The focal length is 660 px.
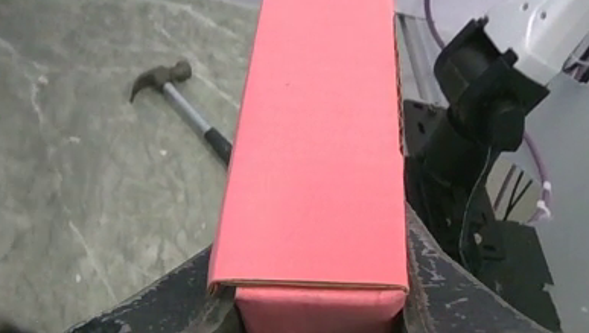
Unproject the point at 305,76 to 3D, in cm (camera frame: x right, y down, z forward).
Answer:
(0.2, -1.5, 10.7)

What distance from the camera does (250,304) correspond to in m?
0.09

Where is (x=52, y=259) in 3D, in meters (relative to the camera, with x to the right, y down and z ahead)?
(-0.156, 0.060, 0.451)

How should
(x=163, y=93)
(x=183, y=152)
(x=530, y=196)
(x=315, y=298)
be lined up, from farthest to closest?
(x=530, y=196), (x=163, y=93), (x=183, y=152), (x=315, y=298)

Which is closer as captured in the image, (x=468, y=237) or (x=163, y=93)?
(x=468, y=237)

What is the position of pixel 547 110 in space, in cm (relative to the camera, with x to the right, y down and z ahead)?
(30.8, -6.8, 76.8)

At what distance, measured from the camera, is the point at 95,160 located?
52.3 cm

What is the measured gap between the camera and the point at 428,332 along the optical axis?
0.07 m

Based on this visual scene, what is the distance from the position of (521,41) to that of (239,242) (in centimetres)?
45.8

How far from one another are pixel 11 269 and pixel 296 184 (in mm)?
393

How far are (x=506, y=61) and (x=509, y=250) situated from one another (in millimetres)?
171

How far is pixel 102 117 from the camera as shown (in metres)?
0.56

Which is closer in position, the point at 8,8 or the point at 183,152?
the point at 183,152

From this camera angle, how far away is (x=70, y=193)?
19.40 inches

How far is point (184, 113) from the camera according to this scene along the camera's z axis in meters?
0.58

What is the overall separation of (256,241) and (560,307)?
519mm

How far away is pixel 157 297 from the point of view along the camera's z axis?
0.09 meters

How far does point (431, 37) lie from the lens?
811 millimetres

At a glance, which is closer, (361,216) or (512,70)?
(361,216)

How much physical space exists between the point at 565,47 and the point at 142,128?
34.9 cm

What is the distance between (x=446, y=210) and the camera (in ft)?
1.87

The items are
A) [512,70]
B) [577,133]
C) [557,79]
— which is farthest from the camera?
[557,79]
